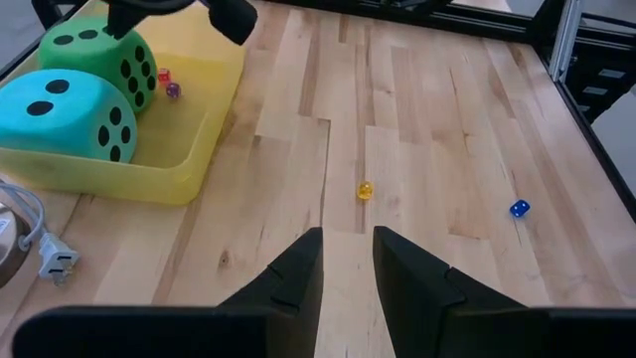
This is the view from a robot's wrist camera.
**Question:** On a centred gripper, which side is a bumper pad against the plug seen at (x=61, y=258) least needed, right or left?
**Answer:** right

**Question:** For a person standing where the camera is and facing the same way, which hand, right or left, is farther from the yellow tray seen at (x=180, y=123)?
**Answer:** right

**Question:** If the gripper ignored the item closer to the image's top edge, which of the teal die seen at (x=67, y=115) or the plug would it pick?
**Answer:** the plug

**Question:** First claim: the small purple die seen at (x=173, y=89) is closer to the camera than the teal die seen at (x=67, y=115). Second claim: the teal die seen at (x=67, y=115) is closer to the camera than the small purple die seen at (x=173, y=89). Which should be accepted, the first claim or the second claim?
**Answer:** the second claim

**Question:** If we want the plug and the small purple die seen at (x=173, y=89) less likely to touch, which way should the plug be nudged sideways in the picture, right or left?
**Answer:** left

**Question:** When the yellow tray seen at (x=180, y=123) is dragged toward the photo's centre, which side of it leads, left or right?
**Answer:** right

